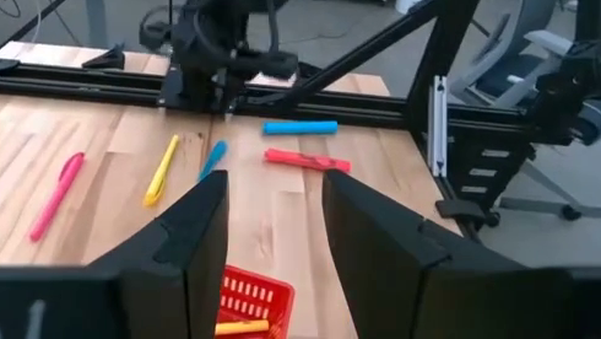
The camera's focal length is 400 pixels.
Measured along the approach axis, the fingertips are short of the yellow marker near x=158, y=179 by 35.9 cm.
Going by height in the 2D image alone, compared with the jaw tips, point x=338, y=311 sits lower.
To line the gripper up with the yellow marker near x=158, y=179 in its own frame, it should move 11.9 cm left and 19.1 cm down.
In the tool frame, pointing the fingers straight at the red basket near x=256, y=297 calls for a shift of 0.3 cm right and 22.5 cm down.
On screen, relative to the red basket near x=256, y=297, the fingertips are higher.
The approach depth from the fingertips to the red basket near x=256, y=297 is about 19.4 cm.
